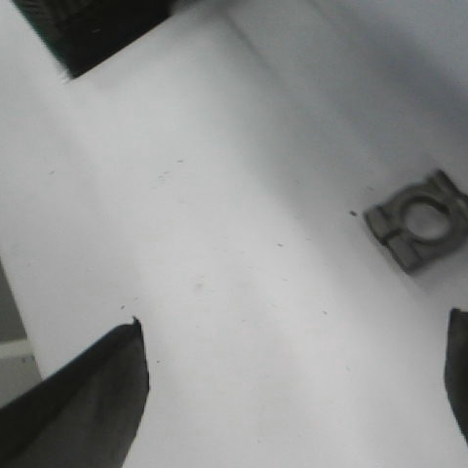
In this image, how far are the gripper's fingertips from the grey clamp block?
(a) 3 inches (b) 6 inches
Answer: (b)
